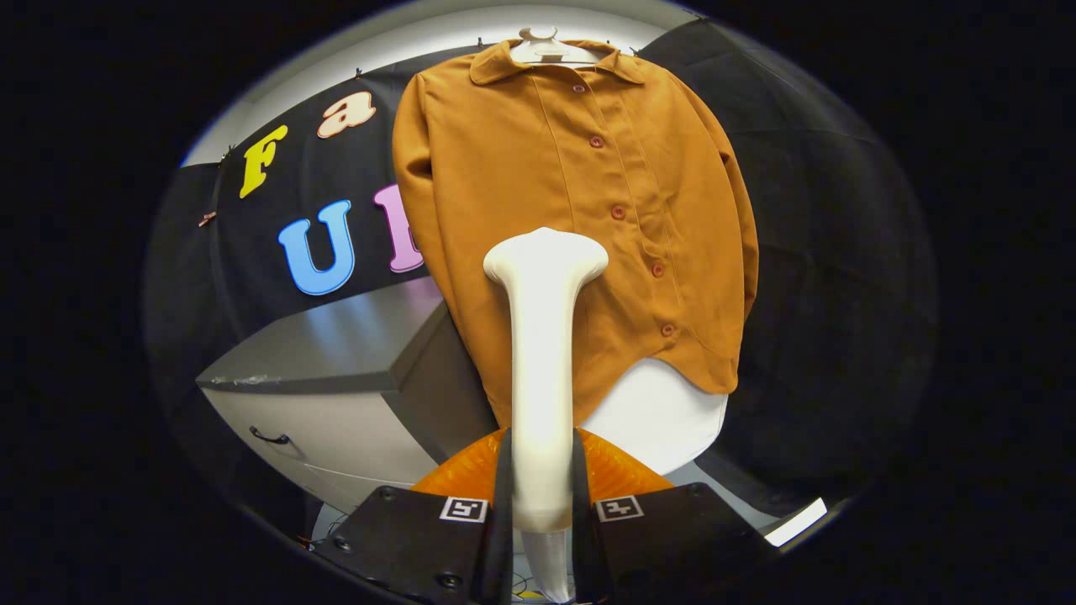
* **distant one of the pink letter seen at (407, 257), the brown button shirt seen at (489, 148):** The pink letter.
